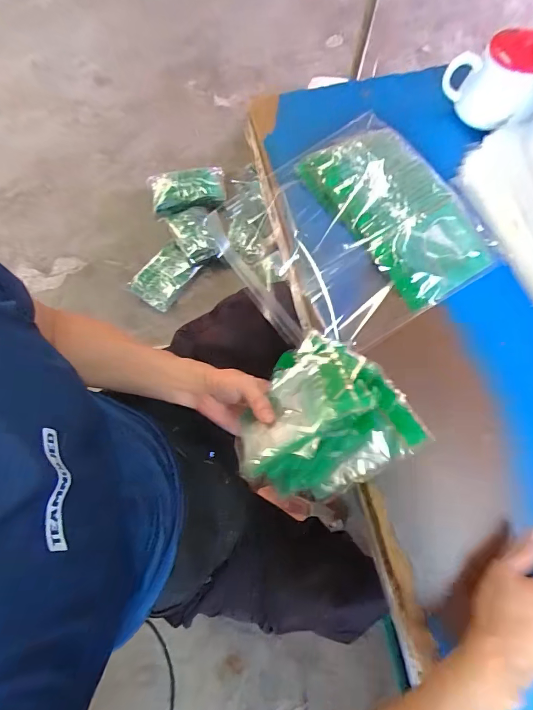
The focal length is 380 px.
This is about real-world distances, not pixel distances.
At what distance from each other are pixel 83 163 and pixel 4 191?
32.1cm

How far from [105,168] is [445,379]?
5.228 feet

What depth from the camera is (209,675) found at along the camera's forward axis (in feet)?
3.154

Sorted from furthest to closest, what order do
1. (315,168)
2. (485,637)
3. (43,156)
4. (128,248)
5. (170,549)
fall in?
(43,156) → (128,248) → (315,168) → (170,549) → (485,637)

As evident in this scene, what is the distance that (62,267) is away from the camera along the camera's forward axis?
1.406 metres

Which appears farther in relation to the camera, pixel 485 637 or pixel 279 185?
pixel 279 185

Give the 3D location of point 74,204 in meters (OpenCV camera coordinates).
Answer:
(-0.758, -0.595, 1.483)

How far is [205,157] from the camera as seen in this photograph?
157.3 cm

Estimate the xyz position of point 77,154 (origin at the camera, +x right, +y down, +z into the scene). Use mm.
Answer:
(-786, -832, 1557)

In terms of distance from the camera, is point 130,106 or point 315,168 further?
point 130,106

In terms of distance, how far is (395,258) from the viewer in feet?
1.652

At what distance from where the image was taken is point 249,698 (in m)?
0.948

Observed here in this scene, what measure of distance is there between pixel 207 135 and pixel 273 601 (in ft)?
5.412

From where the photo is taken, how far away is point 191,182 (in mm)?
1425

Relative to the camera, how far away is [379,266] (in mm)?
509

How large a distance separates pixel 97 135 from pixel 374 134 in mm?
1551

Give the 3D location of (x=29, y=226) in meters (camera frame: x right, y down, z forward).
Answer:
(-0.926, -0.502, 1.464)

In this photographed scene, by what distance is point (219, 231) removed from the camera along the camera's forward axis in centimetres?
130.3

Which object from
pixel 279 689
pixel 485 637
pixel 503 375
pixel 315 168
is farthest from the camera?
pixel 279 689

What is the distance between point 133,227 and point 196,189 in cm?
27.6

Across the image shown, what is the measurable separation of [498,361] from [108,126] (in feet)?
6.127

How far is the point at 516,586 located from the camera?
1.198 ft
